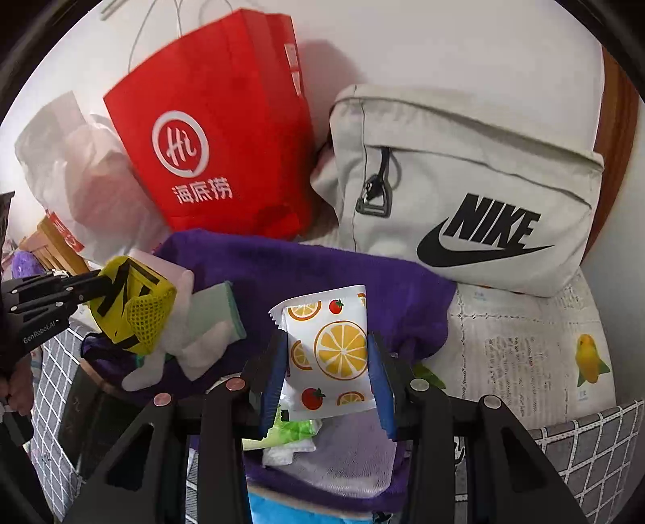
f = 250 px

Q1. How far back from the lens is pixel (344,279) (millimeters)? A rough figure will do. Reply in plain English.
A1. It's about 245 millimetres away.

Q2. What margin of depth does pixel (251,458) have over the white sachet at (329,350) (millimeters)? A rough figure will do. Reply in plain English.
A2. About 24 millimetres.

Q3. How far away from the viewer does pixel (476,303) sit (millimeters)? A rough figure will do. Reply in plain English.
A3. I'd estimate 220 millimetres.

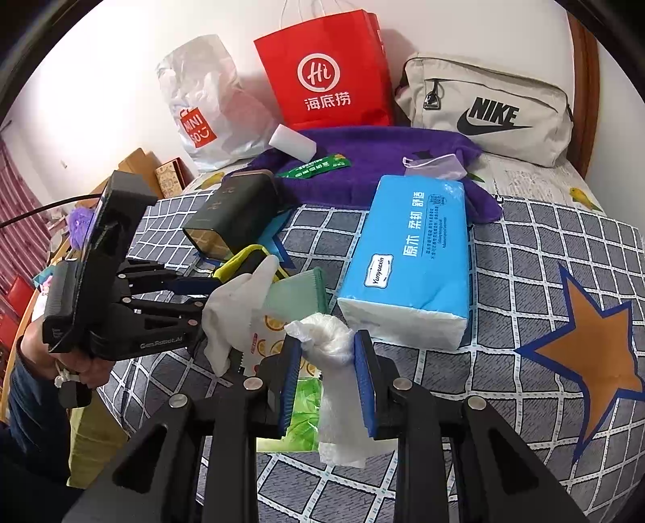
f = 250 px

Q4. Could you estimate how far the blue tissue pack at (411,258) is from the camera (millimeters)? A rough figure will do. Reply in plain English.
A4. Its depth is about 163 millimetres.

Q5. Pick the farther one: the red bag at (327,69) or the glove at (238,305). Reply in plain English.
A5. The red bag sits farther back.

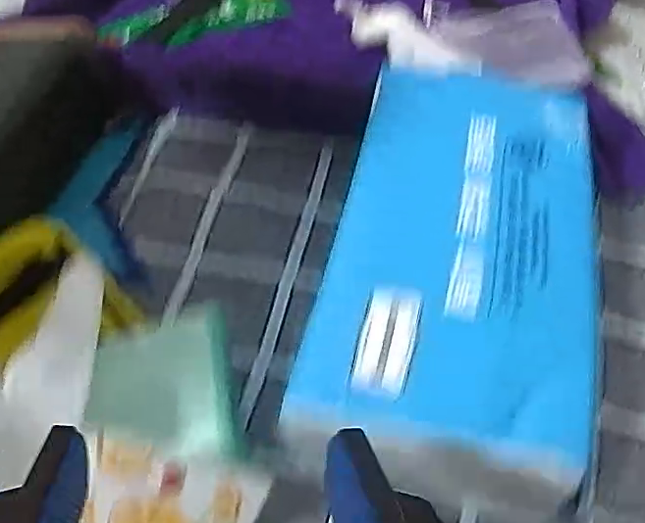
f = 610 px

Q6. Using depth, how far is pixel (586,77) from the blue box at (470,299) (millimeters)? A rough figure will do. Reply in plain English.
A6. Best guess: 140 millimetres.

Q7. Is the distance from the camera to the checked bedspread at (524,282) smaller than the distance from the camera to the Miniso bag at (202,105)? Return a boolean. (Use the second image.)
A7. true

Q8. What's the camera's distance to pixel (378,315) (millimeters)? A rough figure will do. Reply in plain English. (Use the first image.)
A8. It's 220 millimetres away.

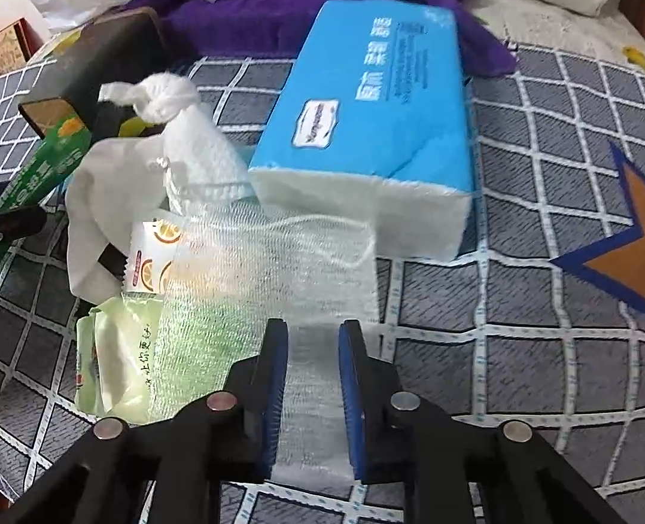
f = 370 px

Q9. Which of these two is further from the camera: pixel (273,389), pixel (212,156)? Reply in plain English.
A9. The farther one is pixel (212,156).

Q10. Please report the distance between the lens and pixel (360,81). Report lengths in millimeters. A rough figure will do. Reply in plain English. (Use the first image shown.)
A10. It's about 244 millimetres away.

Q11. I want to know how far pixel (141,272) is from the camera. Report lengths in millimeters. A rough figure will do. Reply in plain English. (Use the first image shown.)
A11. It's 165 millimetres away.

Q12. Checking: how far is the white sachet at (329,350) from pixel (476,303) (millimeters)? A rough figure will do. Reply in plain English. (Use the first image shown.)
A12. The distance is about 185 millimetres.

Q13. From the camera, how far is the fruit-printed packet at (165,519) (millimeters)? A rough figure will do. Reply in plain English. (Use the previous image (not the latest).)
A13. It's 163 millimetres away.

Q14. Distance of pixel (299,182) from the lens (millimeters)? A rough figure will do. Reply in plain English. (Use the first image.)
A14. 261 millimetres from the camera.

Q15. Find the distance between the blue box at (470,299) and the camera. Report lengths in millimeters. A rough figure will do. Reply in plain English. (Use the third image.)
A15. 170 millimetres from the camera.

